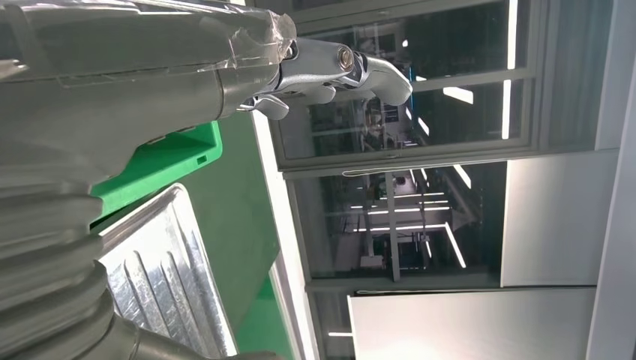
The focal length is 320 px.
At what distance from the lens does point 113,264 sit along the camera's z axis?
0.283m

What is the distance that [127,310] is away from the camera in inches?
11.70
